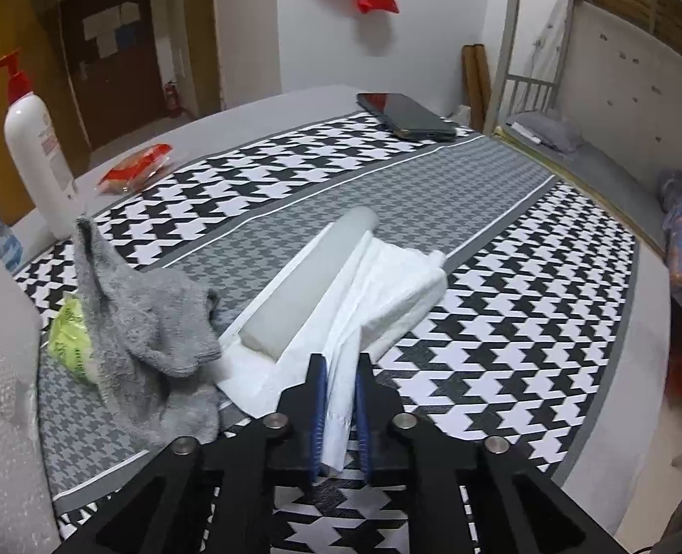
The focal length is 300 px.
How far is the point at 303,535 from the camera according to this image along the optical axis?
0.081 metres

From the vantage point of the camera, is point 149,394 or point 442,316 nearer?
point 149,394

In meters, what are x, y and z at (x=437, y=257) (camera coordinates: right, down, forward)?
(0.055, -0.011, 0.164)

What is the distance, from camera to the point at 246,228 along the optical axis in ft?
0.633

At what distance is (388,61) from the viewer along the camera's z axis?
127.7 cm

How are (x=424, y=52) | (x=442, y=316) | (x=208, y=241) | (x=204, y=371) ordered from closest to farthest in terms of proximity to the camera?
(x=204, y=371) < (x=442, y=316) < (x=208, y=241) < (x=424, y=52)

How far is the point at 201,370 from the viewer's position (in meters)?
0.113

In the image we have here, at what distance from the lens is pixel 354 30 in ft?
3.438

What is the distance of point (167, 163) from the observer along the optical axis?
266mm

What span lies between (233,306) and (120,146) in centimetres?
340.8

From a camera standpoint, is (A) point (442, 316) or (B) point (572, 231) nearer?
(A) point (442, 316)

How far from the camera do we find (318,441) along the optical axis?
2.92 inches

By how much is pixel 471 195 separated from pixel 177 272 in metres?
0.222

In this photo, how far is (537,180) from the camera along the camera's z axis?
0.263m

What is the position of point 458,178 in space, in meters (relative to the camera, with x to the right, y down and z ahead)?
(0.105, -0.089, 0.246)

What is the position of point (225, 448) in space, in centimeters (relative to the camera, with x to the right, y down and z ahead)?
(-3.0, 4.5, 6.6)

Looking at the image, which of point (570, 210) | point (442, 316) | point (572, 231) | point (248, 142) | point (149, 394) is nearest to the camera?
point (149, 394)

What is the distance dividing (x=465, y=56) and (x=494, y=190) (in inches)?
81.56

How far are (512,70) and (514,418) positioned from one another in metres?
2.363

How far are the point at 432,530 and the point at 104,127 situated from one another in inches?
154.58

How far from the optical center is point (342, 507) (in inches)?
3.54

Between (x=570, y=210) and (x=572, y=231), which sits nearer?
(x=572, y=231)

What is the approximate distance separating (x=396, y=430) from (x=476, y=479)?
0.089 ft
